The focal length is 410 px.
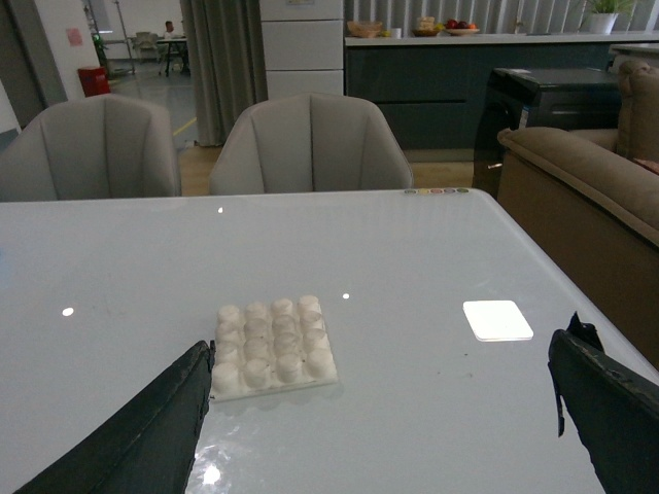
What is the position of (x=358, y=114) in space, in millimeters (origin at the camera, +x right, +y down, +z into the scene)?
(71, -339, 1011)

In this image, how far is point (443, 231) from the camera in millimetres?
738

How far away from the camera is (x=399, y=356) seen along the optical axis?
46.5 centimetres

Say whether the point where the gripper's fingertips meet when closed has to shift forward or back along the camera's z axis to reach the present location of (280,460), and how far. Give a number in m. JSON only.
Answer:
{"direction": "forward", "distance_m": 0.258}

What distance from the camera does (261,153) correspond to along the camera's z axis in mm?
1025

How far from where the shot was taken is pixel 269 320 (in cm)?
50.2

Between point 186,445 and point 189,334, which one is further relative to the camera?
point 189,334

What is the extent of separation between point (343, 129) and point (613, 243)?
0.775 meters

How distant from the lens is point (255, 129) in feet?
3.326

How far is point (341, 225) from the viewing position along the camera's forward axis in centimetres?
76.4

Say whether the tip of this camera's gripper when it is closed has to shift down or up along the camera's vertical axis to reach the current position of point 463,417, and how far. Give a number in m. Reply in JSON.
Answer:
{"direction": "down", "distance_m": 0.137}

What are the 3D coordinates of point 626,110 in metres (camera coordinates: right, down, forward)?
(1.080, -0.516, 1.478)

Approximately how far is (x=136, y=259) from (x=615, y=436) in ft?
2.301

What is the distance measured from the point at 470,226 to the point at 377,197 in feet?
0.697

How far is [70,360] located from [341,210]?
0.524 metres

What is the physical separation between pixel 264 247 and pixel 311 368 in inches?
12.19

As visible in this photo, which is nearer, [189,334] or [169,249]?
[189,334]

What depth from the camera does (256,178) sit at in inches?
40.22

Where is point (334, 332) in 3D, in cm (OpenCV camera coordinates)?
(0.5, 9.9, 50.3)

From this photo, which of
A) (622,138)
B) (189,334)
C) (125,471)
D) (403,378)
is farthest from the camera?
(622,138)

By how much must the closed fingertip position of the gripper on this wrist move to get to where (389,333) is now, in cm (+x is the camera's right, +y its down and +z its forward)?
(6.5, 7.8, 40.1)

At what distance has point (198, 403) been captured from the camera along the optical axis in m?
0.090

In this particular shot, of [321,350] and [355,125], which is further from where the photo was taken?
[355,125]

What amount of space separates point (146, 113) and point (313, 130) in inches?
16.46

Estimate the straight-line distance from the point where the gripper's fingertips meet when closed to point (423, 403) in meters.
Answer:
0.345

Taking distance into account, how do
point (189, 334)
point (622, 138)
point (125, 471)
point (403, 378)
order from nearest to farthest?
point (125, 471), point (403, 378), point (189, 334), point (622, 138)

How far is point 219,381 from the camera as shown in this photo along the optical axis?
42.9 cm
